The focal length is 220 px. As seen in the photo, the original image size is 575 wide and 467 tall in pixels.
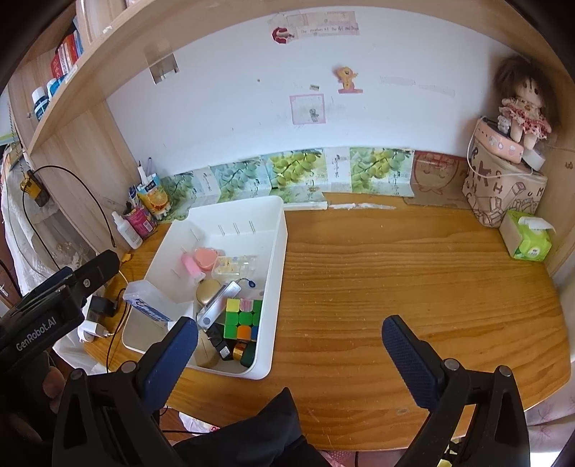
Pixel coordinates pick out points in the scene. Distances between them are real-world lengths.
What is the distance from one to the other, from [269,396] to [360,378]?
12.8 centimetres

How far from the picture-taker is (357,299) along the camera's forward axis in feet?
1.102

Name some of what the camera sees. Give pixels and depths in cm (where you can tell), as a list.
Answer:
- desk (413, 287): 32.6 cm
- bin (278, 252)

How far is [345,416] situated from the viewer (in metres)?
0.228

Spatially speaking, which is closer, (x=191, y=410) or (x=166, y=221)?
(x=191, y=410)

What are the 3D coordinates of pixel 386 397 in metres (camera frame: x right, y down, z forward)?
(0.128, 0.191, 0.231)

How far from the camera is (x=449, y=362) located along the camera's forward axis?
62 mm

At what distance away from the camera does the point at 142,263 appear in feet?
1.641

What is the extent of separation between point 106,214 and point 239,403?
57.6 centimetres

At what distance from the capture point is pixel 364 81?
1.064ft

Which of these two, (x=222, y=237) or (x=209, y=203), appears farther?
(x=209, y=203)

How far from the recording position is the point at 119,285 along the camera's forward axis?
0.466 meters

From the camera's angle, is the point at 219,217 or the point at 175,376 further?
the point at 219,217

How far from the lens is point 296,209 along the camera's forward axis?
1.643 feet

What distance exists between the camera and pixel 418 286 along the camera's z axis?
32.4 cm

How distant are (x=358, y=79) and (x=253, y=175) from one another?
0.352 metres

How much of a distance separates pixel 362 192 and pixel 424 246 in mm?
204

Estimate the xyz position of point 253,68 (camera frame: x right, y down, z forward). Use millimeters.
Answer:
(-77, -380, 332)
